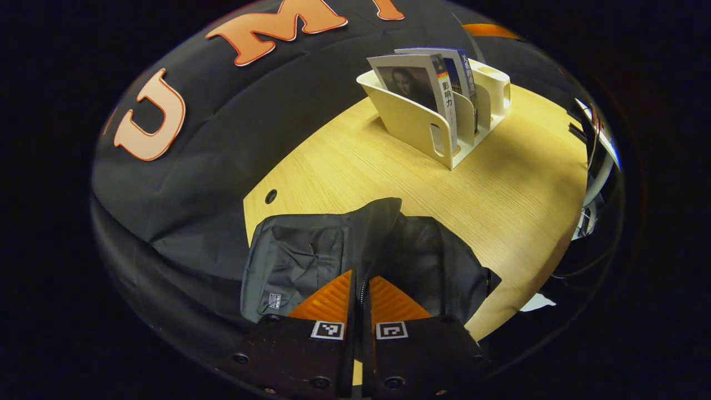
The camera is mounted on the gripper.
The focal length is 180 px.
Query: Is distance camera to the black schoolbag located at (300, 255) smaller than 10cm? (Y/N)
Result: N.
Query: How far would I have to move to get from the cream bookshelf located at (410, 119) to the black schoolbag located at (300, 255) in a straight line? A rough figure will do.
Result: 35cm.
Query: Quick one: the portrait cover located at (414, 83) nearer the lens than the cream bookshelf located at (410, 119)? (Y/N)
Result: Y.
